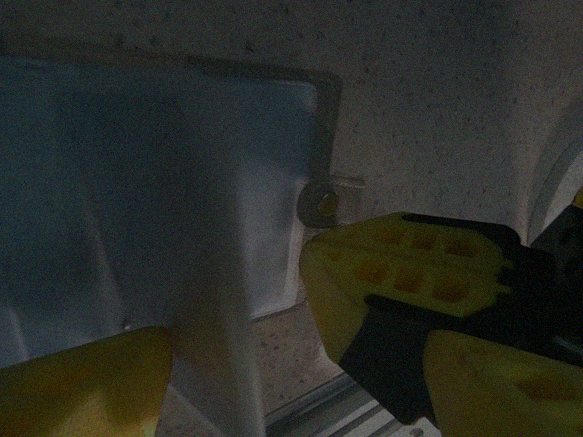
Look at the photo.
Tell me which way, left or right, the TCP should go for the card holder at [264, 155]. left
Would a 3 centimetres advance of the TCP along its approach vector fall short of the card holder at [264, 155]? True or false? true
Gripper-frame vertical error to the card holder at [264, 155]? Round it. up by 3 centimetres
